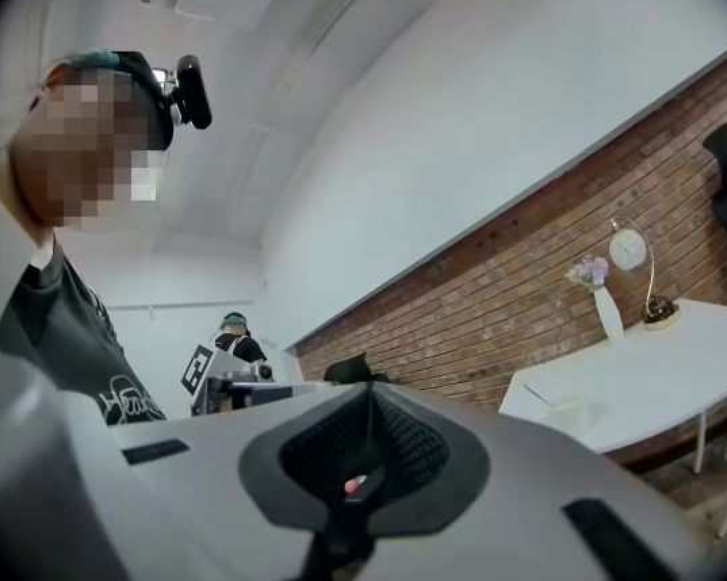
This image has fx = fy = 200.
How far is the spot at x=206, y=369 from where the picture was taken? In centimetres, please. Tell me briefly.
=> That's 18 cm.
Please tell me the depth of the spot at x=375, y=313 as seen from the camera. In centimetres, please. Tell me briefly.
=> 146 cm.
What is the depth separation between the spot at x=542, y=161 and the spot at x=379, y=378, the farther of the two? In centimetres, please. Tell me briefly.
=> Close to 53 cm.
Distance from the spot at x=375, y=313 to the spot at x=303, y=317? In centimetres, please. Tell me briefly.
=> 83 cm or so.
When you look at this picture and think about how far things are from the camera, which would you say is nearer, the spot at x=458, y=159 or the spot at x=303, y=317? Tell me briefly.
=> Going with the spot at x=458, y=159.
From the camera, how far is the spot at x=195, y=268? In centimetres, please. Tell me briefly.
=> The camera is 223 cm from the spot at x=195, y=268.
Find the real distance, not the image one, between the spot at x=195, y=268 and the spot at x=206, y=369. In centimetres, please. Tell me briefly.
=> approx 290 cm
